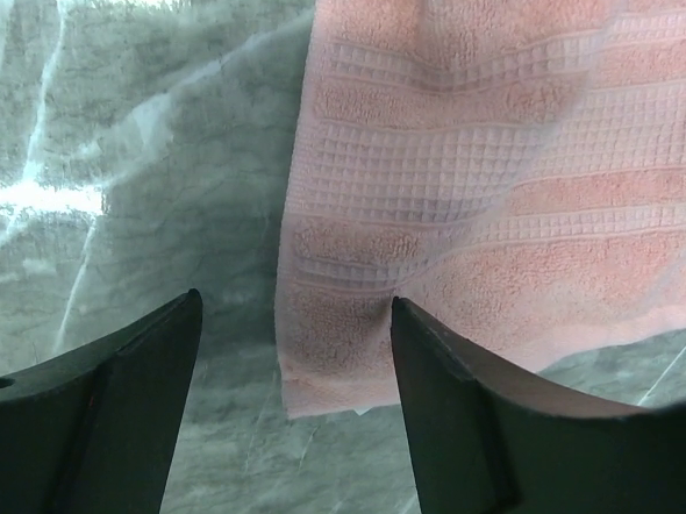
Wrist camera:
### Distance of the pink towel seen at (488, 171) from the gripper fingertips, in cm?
7.4 cm in a straight line.

